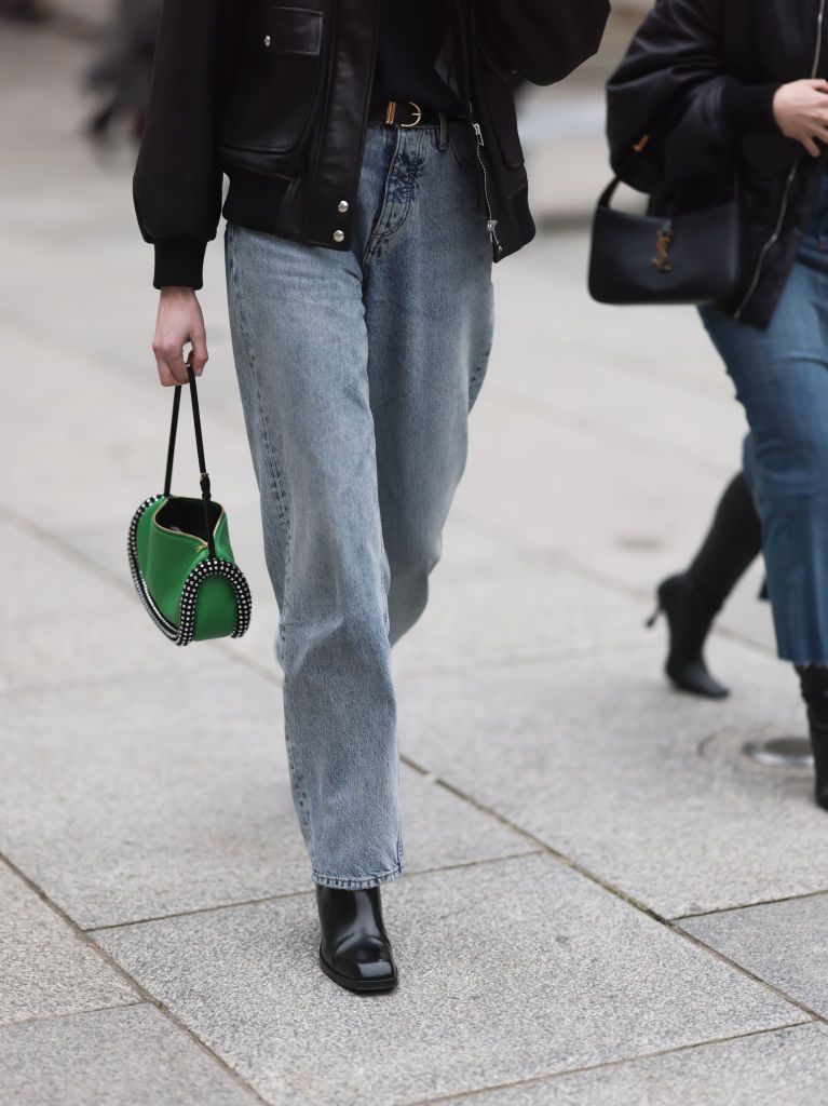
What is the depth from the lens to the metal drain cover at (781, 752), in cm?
876.6
